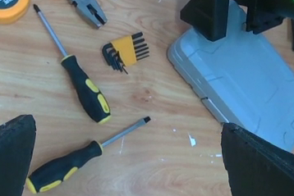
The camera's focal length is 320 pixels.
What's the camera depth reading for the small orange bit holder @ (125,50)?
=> 0.394 m
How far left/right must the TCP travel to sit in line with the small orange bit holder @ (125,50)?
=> 0.008 m to the left
